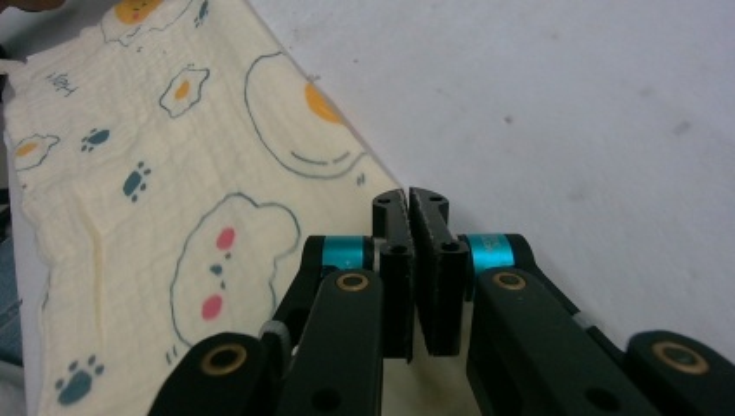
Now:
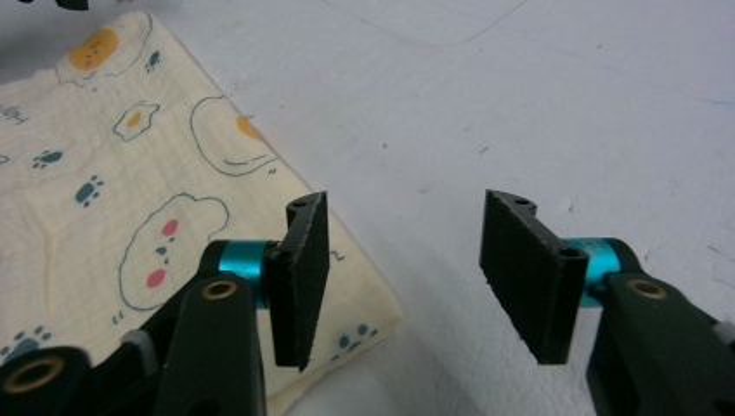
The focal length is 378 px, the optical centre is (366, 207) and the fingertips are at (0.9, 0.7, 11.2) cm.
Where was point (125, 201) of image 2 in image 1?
[174, 197]
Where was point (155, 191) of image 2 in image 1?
[206, 185]
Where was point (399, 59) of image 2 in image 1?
out of view
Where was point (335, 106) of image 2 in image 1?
[431, 59]
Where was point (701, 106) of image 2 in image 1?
out of view
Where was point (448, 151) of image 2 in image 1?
[615, 129]
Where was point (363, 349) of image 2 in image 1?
out of view
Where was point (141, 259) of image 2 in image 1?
[194, 278]
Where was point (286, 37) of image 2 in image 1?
out of view
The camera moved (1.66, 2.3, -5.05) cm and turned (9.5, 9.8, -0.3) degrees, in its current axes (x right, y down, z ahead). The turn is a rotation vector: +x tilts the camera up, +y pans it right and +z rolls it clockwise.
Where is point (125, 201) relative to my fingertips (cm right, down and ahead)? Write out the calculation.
Same point in image 1: (174, 197)
Lens distortion: small
Corrected for the turn = (174, 197) rotated by (-9.5, -9.8, 0.3) degrees = (81, 261)
Shift in y = 261 - 201 = 60 px
Pixels from centre = 261 - 207 = 54 px
Depth = (focal length * move down - pixels from centre * move ahead) / shift = (378 * 2.3 - 54 * (-5.05)) / 60 = (869.4 - (-272.7)) / 60 = 1142.1 / 60 = 19.0 cm
Right of the camera = (x - centre x) * depth / focal length = (125 - 366) * 19.0 / 378 = -12.1 cm
Down from the camera = (y - centre y) * depth / focal length = (201 - 207) * 19.0 / 378 = -0.3 cm
Offset = (right, down, depth) - fingertips = (-12.1, -0.3, 19.0) - (0.9, 0.7, 11.2) = (-13.0, -1.0, 7.8) cm
Between the fingers? no
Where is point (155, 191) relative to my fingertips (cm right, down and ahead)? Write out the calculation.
Same point in image 1: (206, 185)
Lens distortion: small
Corrected for the turn = (206, 185) rotated by (-9.5, -9.8, 0.3) degrees = (122, 248)
Shift in y = 248 - 191 = 57 px
Pixels from centre = 248 - 207 = 41 px
Depth = (focal length * move down - pixels from centre * move ahead) / shift = (378 * 2.3 - 41 * (-5.05)) / 57 = (869.4 - (-207.05)) / 57 = 1076.45 / 57 = 18.9 cm
Right of the camera ≈ -10.7 cm
Down from the camera ≈ -0.8 cm
Offset = (right, down, depth) - fingertips = (-10.7, -0.8, 18.9) - (0.9, 0.7, 11.2) = (-11.6, -1.5, 7.7) cm
Between the fingers? no
